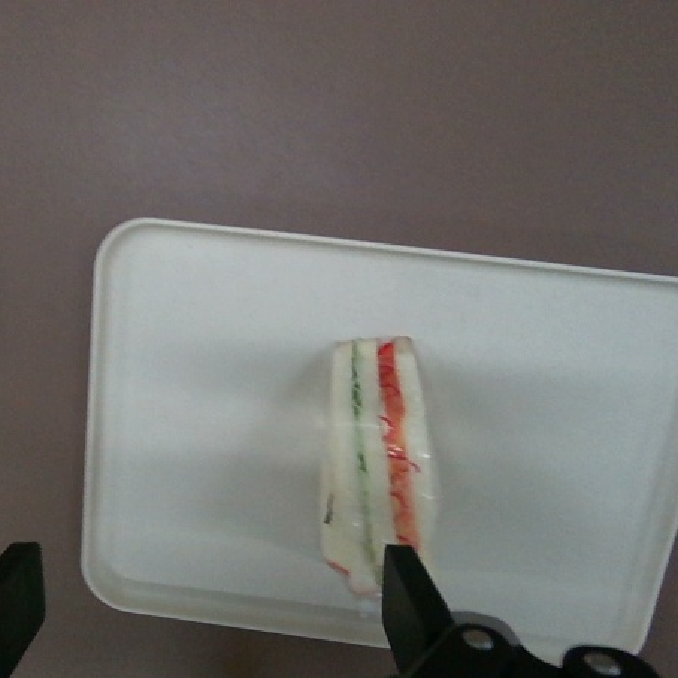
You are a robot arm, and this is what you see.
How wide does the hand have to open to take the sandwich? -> Edge to edge, the sandwich spans 2.4 inches.
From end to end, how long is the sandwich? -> The longest visible dimension of the sandwich is 6.0 inches.
